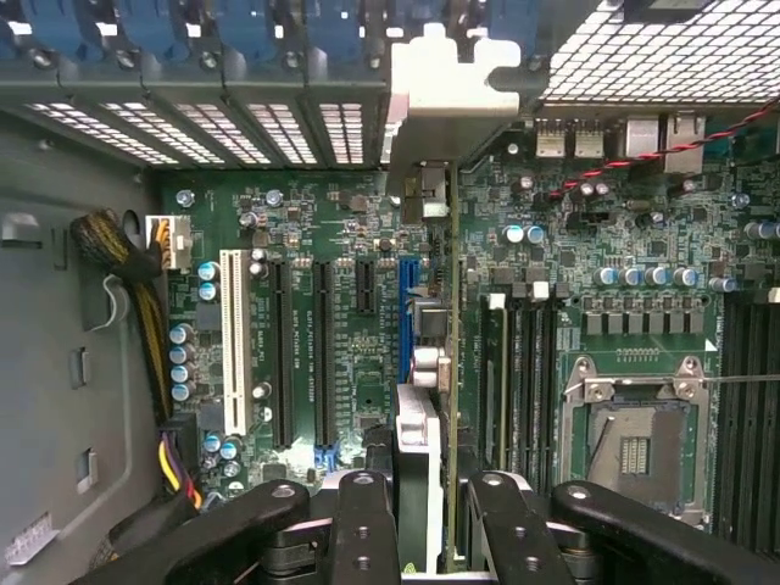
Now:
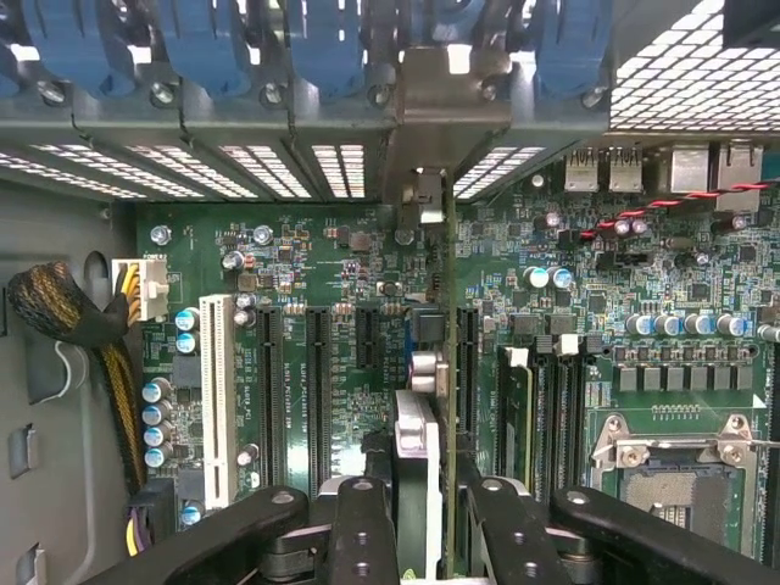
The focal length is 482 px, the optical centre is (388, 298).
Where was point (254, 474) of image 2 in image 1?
[266, 409]
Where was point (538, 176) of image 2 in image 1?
[513, 145]
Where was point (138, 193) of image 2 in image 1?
[169, 157]
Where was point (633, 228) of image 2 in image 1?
[596, 190]
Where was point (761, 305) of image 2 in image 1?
[712, 260]
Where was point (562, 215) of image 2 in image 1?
[535, 180]
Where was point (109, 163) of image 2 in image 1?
[155, 124]
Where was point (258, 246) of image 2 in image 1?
[270, 208]
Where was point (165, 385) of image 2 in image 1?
[188, 330]
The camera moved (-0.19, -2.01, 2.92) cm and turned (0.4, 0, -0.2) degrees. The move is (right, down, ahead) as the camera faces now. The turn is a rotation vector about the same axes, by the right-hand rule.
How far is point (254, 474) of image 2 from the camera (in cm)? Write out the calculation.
In image 1: (266, 409)
Lens distortion: small
With the camera's turn undone = (266, 409) rotated by (-0.4, 0, 0.2) degrees = (265, 412)
Parallax in y = 412 - 474 = -62 px
Pixels from centre = 412 - 298 = 114 px
Depth = (focal length * move down - pixels from centre * move ahead) / parallax = (482 * (-2.01) - 114 * 2.92) / (-62) = (-968.82 - 332.88) / (-62) = -1301.7 / (-62) = 21.0 cm
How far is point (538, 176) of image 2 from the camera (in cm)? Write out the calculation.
In image 1: (513, 145)
Lens distortion: small
With the camera's turn undone = (513, 145) rotated by (-0.4, 0, 0.2) degrees = (513, 149)
Parallax in y = 149 - 176 = -27 px
Pixels from centre = 149 - 298 = -149 px
Depth = (focal length * move down - pixels from centre * move ahead) / parallax = (482 * (-2.01) - (-149) * 2.92) / (-27) = (-968.82 - (-435.08)) / (-27) = -533.74 / (-27) = 19.8 cm
